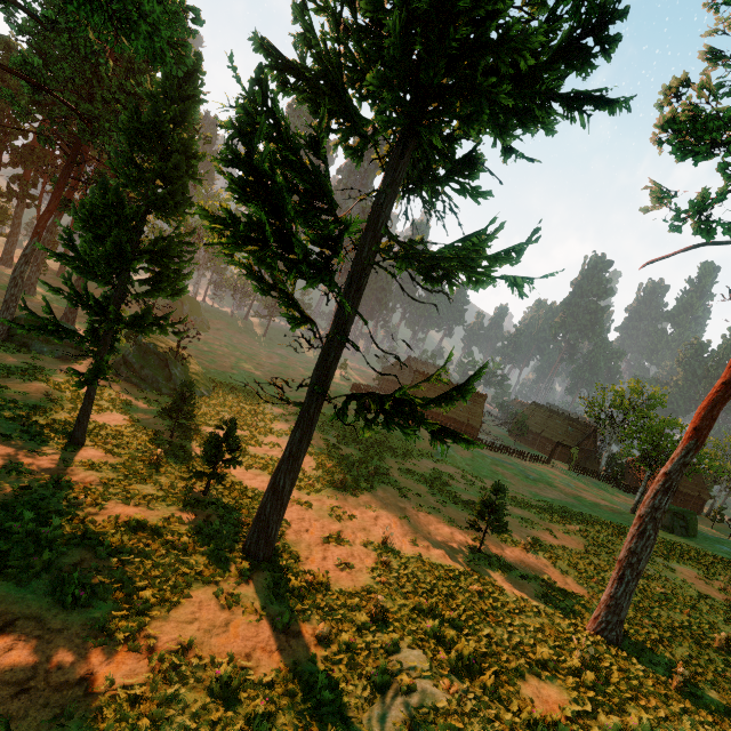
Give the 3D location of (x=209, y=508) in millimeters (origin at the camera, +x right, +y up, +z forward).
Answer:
(-6032, -5546, 14141)

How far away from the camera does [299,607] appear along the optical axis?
10.5 m

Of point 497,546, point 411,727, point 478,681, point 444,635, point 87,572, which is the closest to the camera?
point 411,727

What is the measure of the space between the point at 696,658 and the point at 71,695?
1885 centimetres

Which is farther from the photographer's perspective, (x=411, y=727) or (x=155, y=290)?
(x=155, y=290)

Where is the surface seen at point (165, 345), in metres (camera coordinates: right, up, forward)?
(-17.07, 1.70, 31.12)

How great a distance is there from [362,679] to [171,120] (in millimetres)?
18904

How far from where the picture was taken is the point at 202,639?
8211 millimetres

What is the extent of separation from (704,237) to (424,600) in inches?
558

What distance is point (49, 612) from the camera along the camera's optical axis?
7.42 m

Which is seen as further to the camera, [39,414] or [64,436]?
[39,414]

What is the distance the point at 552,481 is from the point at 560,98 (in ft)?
139

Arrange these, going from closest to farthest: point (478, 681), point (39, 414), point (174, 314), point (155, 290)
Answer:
point (478, 681)
point (155, 290)
point (39, 414)
point (174, 314)

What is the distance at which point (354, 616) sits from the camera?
11.1 m

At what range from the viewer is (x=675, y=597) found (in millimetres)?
17484

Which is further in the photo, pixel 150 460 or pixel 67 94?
pixel 67 94

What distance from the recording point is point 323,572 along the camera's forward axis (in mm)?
12992

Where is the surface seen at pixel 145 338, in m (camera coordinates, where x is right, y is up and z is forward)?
(-17.94, 2.19, 29.83)

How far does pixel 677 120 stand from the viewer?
11328mm

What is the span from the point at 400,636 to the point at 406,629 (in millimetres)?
509

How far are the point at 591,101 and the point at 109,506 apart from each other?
18.2 meters

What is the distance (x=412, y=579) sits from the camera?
13.9 m

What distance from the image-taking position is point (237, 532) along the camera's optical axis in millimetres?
13070
